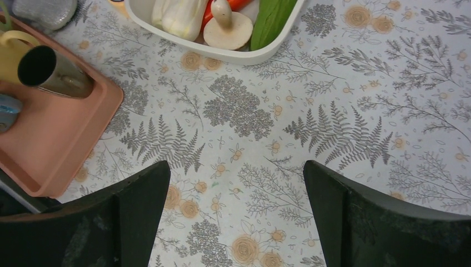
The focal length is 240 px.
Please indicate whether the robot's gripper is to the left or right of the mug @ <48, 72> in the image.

Right.

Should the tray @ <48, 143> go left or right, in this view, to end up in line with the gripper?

Right.

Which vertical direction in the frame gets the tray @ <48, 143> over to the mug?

Up.

